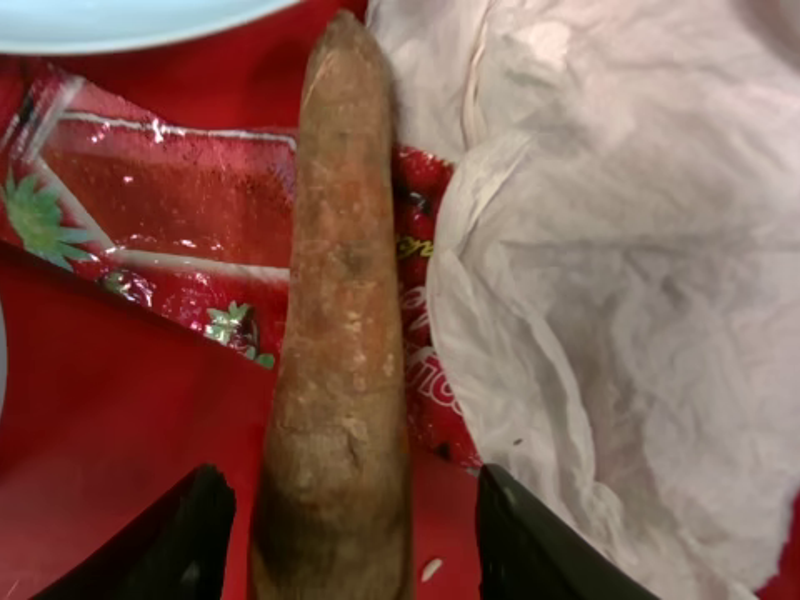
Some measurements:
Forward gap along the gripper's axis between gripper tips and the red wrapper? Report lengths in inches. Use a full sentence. To be level with the red wrapper, the gripper must still advance 1 inch.
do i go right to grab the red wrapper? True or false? false
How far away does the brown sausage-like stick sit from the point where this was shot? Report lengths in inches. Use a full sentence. Looking through the camera, the brown sausage-like stick is about 3 inches away.
